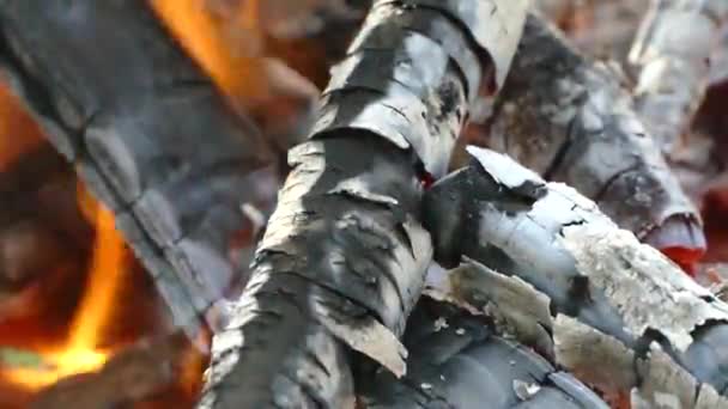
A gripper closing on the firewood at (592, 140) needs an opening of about 0.062 meters.
